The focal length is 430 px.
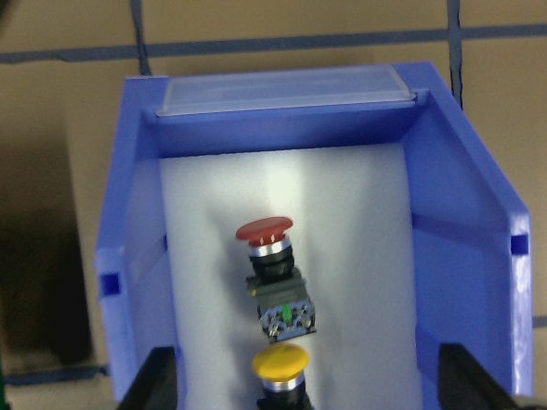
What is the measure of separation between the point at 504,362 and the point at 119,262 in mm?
195

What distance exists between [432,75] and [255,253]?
15.8 centimetres

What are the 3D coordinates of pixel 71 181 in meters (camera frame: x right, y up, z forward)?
(-0.147, 0.017, 0.314)

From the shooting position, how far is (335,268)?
306 mm

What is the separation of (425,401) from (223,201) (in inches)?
8.17

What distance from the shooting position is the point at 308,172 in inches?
11.73

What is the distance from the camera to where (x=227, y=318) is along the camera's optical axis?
0.990ft

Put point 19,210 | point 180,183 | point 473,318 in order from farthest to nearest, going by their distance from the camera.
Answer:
point 19,210 → point 180,183 → point 473,318

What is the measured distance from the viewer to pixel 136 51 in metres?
0.309

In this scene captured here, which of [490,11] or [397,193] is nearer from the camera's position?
[397,193]

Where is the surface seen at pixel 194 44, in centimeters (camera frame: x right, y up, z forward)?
(-5.7, 11.7, 31.2)

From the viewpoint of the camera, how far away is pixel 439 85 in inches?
10.43

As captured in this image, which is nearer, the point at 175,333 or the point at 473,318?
the point at 473,318

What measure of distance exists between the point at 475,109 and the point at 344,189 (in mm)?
132

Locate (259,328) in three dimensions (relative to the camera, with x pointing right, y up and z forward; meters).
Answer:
(-0.010, -0.088, 0.305)

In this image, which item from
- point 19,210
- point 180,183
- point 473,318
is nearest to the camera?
point 473,318

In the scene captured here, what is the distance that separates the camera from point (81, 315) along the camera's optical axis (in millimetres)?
324

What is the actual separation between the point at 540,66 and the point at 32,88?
38.5cm

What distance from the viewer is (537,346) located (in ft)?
1.203

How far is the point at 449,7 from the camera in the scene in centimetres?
32.7

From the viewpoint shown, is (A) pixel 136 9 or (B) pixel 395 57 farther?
(B) pixel 395 57

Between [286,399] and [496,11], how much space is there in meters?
0.325

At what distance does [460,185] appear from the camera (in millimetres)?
243
